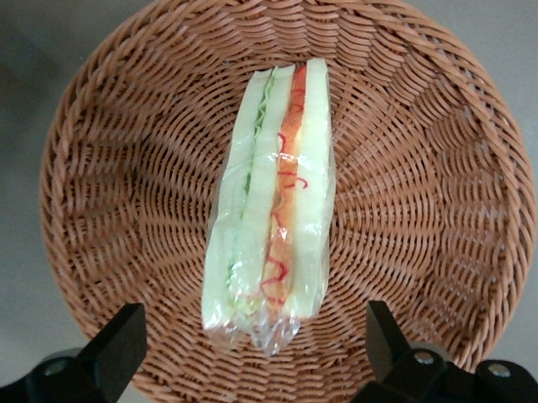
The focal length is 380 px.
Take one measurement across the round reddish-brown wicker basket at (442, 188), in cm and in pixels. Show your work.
True span ≈ 28.9 cm
Opposite edges: (40, 190), (534, 190)
Span in the image = 534 - 40 = 494 px
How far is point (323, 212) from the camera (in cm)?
18.0
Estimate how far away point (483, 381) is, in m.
0.097
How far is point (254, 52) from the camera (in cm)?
24.2
